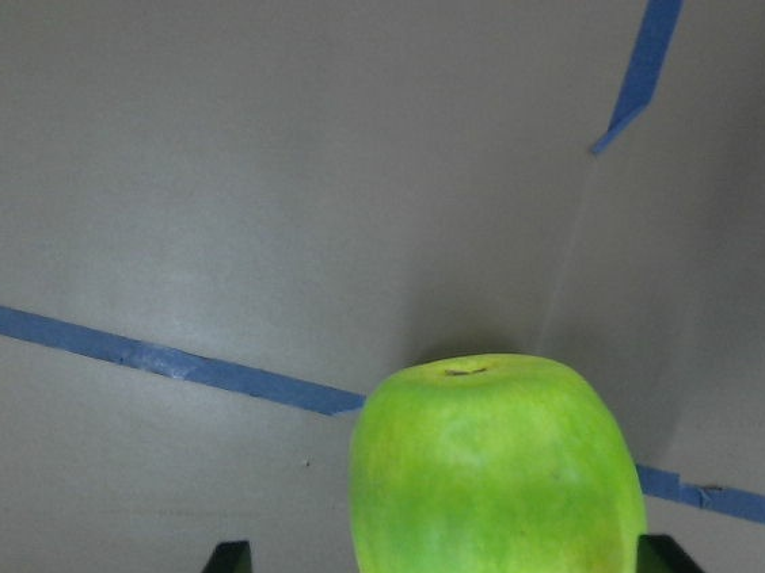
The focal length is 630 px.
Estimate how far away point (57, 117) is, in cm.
20.1
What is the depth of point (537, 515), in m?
0.144
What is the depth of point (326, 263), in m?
0.206
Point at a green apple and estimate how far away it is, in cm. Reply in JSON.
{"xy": [497, 501], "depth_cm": 14.4}
